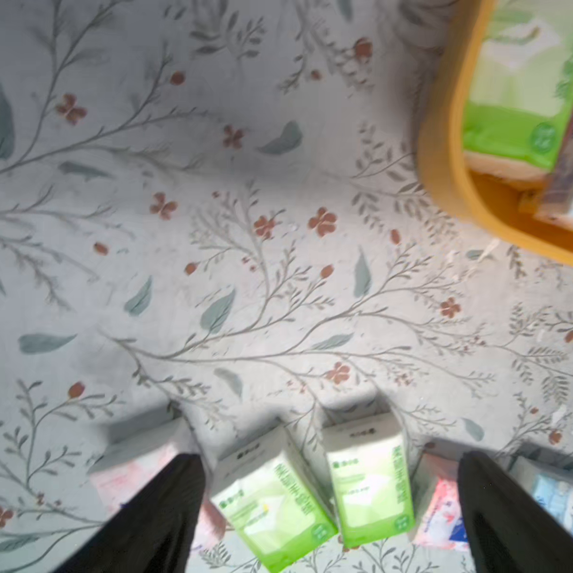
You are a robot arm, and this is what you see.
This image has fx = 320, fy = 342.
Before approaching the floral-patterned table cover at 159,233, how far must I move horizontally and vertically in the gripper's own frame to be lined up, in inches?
The alignment correction needed for the floral-patterned table cover at 159,233 in gripper coordinates is 3.8in left and 1.2in up.
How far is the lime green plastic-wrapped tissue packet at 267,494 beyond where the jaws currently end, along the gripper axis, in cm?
The lime green plastic-wrapped tissue packet at 267,494 is 5.8cm ahead.
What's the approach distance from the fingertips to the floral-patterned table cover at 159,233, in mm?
118mm from the fingertips.
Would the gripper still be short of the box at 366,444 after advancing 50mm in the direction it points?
Yes
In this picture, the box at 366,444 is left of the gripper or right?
Going by the photo, right.
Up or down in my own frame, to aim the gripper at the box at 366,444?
For pointing at the box at 366,444, the required vertical shift in the tool frame is down.
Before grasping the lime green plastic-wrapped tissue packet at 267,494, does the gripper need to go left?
Yes
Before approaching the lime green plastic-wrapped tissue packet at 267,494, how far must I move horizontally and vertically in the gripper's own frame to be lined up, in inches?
To line the gripper up with the lime green plastic-wrapped tissue packet at 267,494 in its own frame, it should move 1.4in left and 4.1in down.
